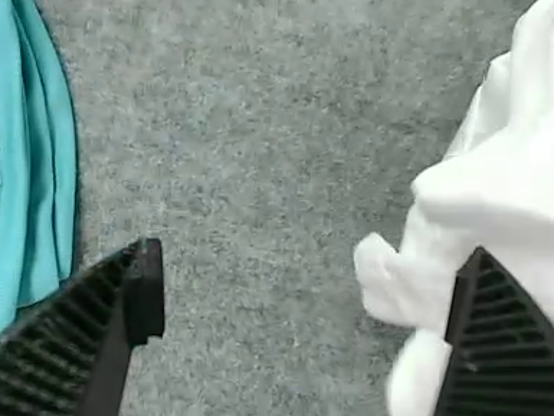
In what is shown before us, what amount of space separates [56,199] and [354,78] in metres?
0.119

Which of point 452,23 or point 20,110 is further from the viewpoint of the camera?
point 452,23

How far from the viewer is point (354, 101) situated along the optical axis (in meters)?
0.249

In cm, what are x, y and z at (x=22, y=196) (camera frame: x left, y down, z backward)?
(8.6, -0.3, -21.4)

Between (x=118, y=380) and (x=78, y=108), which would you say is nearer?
(x=118, y=380)

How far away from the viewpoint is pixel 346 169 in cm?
25.0

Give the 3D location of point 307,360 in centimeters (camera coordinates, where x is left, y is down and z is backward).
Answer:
(-1.1, 5.6, -25.1)

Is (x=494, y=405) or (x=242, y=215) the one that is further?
(x=242, y=215)

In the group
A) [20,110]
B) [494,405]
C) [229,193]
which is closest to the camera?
[494,405]

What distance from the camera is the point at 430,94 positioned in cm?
25.5

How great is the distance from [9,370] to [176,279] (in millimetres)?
149

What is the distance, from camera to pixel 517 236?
0.466ft

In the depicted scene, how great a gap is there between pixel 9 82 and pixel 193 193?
7.6cm

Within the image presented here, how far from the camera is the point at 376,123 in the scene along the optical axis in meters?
0.251

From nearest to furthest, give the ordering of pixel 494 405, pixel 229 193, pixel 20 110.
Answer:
pixel 494 405
pixel 20 110
pixel 229 193

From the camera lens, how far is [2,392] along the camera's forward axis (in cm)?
8.7

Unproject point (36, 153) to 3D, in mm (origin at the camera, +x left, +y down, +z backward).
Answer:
(84, -19, -221)

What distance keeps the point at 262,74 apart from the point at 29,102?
0.085 m

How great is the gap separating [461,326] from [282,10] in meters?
0.162

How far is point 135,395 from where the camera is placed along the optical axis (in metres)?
0.239

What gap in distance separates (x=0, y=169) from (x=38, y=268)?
0.036 meters

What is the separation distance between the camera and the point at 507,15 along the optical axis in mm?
259

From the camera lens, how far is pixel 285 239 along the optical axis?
0.809 ft
